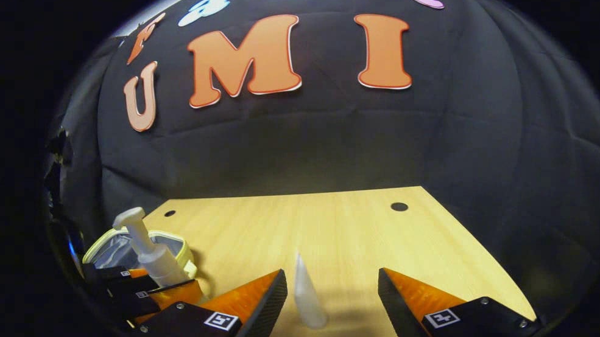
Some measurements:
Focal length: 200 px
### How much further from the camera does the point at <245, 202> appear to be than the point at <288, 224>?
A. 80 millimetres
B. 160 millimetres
B

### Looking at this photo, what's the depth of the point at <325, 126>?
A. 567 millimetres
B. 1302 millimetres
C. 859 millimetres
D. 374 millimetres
A

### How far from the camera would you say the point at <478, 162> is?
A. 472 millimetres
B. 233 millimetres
A

